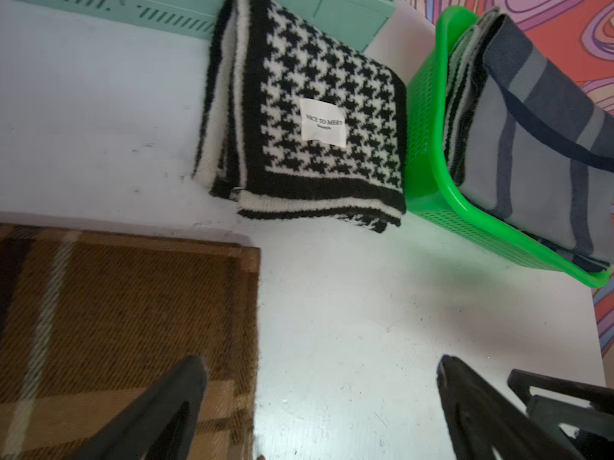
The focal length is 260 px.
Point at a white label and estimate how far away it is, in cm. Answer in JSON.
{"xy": [324, 123], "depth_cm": 25.2}
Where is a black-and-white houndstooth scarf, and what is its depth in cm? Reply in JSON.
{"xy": [276, 61], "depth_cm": 22.2}
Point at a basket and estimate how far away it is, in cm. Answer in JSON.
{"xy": [426, 190], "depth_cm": 27.6}
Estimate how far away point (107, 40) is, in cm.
21.7
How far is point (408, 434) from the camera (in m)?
0.276
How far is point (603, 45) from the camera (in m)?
0.499
